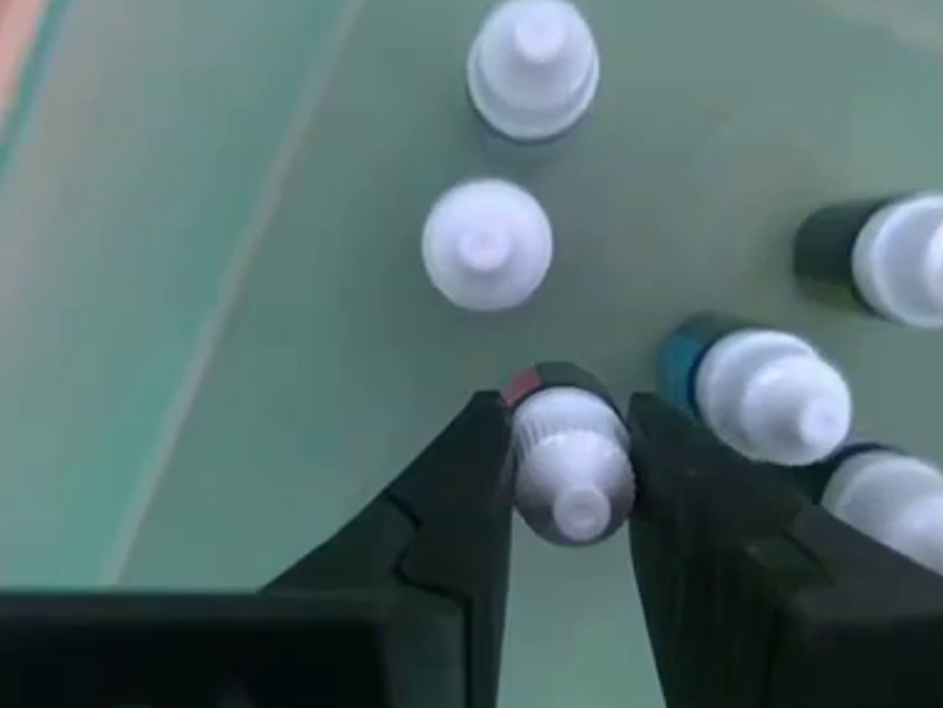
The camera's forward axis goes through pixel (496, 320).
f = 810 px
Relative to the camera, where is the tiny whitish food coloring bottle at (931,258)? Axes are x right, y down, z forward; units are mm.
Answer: 57, -7, 104
